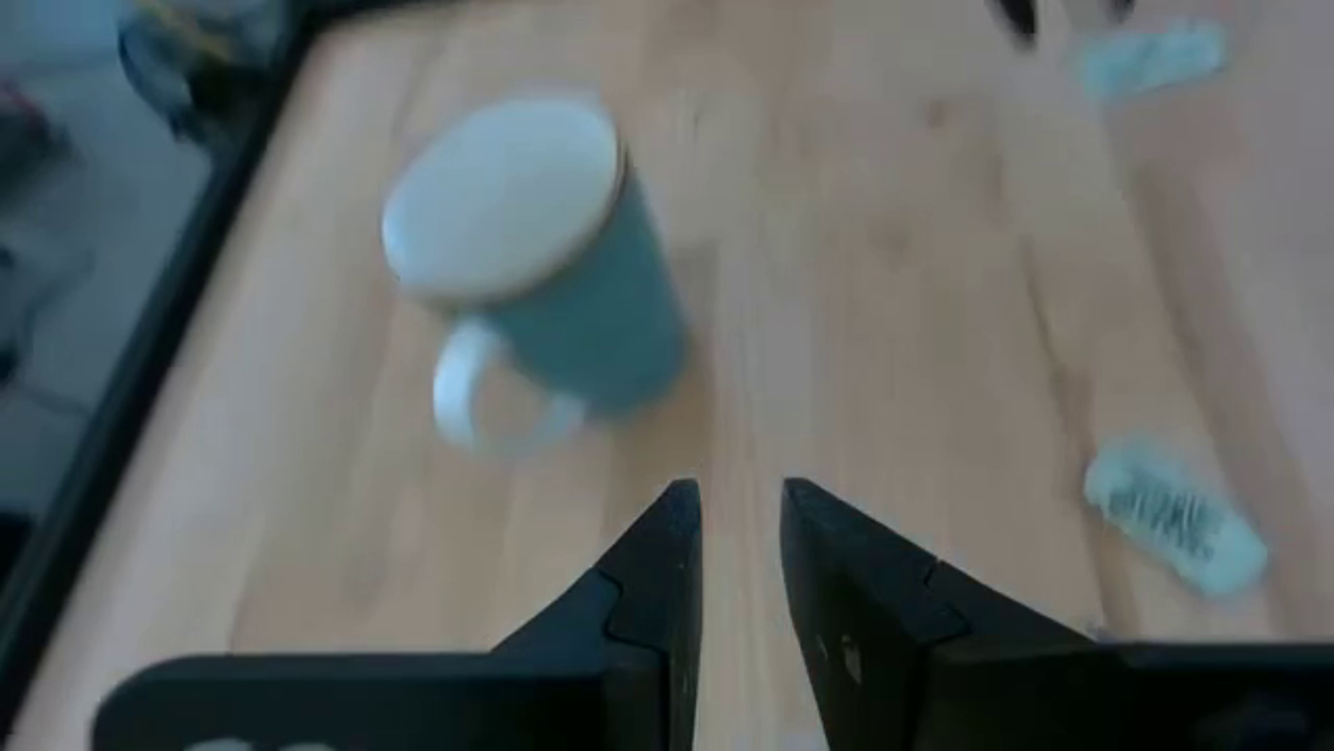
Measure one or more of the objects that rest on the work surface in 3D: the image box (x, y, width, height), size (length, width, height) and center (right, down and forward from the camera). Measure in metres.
1. light blue mug: [381, 96, 305, 359]; [0.117, 0.083, 0.119]; [-0.048, -0.025, 0.279] m

